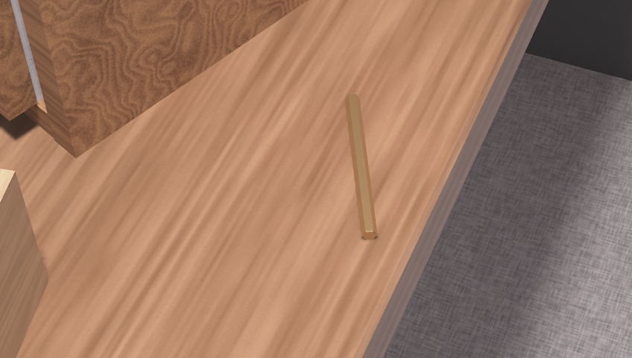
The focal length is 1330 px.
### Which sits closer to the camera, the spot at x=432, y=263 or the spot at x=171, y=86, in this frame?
the spot at x=171, y=86

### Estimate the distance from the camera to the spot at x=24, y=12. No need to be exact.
42cm

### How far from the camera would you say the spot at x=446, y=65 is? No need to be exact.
49cm

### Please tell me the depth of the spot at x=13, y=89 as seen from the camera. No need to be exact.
45cm

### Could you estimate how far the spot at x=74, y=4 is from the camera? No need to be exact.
42cm

